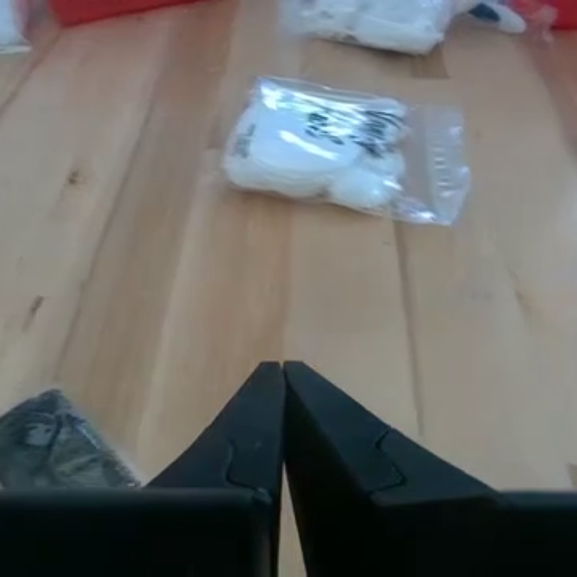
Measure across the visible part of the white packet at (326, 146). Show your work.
Physical span ≈ 11.2 cm
Endpoints: (233, 130), (468, 171)
Apparent span = √((468 − 233)² + (171 − 130)²) = 239 px
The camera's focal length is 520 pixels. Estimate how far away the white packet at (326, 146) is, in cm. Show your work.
Depth = focal length × physical span / apparent span = 520 × 11.2 / 239 = 24.4 cm
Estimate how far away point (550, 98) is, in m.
0.286
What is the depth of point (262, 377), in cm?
9.6
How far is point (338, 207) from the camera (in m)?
0.229
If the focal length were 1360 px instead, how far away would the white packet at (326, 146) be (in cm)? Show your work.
Depth = focal length × physical span / apparent span = 1360 × 11.2 / 239 = 63.7 cm
